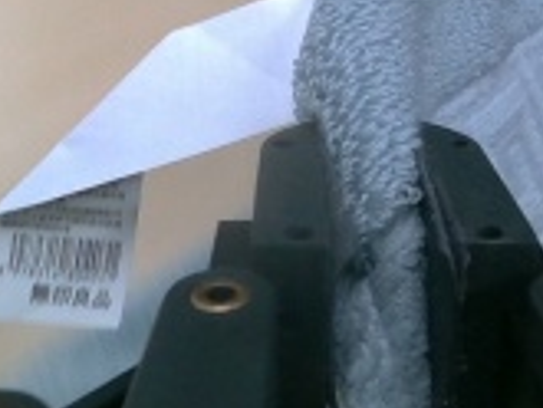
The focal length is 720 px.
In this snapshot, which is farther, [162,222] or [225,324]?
[162,222]

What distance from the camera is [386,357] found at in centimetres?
8.9

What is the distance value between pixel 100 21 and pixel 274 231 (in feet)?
0.997

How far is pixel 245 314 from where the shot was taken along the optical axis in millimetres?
70

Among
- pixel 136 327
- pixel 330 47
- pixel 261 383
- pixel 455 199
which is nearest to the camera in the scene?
pixel 261 383

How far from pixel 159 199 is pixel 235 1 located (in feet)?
0.513

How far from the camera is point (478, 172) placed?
0.295 ft

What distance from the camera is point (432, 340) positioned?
87 mm

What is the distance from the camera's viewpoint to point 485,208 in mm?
82

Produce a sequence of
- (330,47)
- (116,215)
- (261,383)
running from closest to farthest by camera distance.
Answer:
(261,383) < (330,47) < (116,215)

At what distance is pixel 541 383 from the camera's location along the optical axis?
0.217 feet

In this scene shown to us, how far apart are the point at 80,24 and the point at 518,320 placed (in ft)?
1.047

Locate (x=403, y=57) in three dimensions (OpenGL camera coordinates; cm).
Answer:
(2.2, 2.4, -11.6)

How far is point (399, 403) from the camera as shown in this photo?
0.088 m

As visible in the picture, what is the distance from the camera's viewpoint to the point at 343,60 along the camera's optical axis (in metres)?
0.112

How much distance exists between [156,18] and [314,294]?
315mm

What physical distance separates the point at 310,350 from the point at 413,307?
17mm

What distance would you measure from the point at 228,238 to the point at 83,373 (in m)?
0.160

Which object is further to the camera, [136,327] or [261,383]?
[136,327]

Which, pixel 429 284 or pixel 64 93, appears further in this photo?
pixel 64 93

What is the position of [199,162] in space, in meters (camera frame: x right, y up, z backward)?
(-0.030, 0.018, -0.300)

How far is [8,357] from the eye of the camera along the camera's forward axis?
0.768 feet

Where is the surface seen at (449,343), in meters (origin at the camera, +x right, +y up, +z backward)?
(0.020, -0.015, -0.081)
